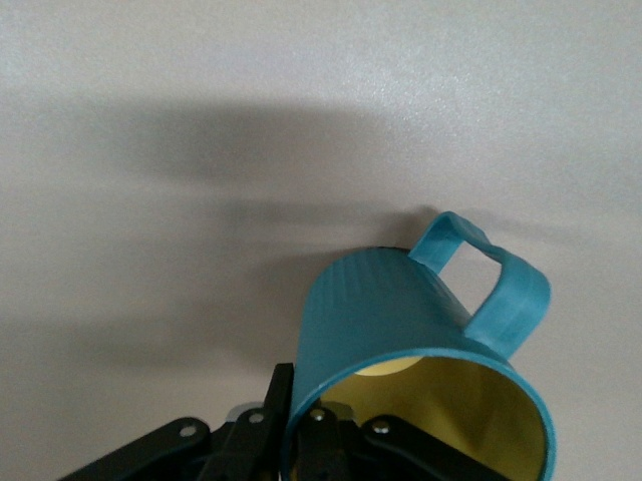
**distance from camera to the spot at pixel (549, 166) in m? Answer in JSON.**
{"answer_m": 0.178}

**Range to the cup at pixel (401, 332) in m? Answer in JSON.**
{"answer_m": 0.106}

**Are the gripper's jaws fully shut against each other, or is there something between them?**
Not fully shut; the mug's wall is between them.

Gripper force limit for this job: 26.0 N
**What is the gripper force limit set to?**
26.0 N

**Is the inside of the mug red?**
No, it's yellow.

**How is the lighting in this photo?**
The lighting is fairly dim and uneven, with soft shadows cast across the pale surface.

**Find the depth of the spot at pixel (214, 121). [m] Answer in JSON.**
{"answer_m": 0.177}

